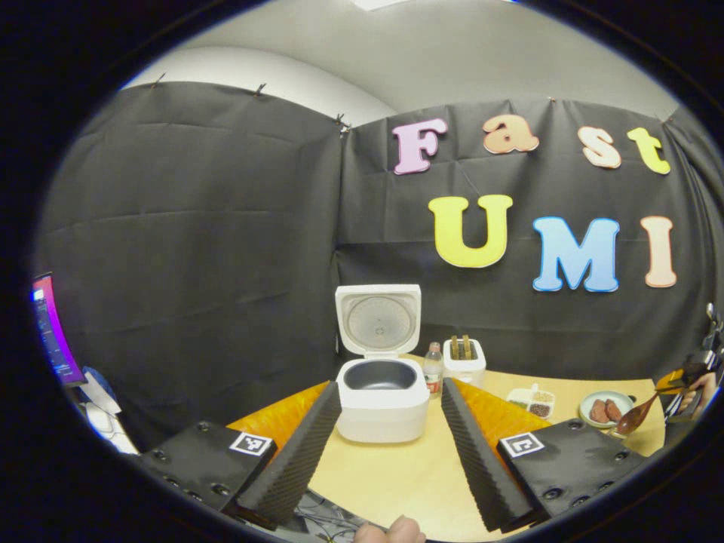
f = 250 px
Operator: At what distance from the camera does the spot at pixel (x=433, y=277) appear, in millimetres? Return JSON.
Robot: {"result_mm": 999}
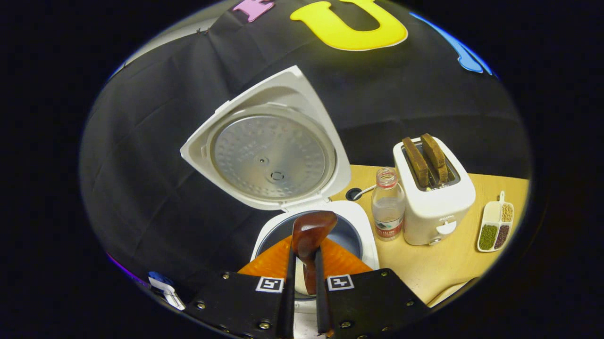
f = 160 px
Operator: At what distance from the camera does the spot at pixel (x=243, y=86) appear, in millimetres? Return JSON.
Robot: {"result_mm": 581}
